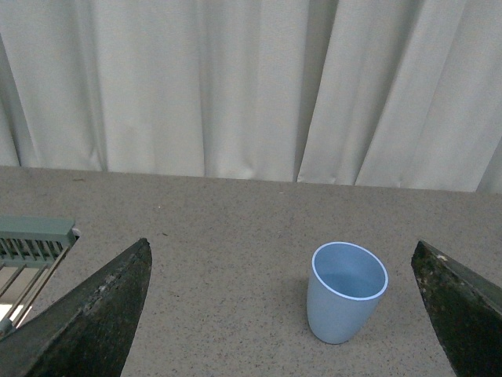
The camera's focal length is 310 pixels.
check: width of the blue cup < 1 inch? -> No
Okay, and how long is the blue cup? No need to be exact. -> 4 inches
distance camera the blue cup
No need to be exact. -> 15 inches
